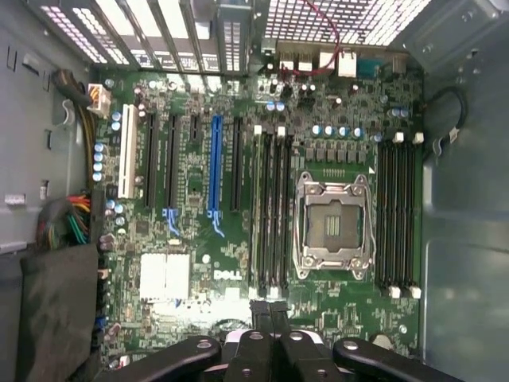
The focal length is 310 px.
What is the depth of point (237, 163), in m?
0.305
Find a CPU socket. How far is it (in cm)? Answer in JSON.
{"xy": [332, 228], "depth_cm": 30.7}
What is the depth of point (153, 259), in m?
0.291
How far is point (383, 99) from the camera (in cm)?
31.6
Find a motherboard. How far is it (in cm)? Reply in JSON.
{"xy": [269, 187], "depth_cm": 30.6}
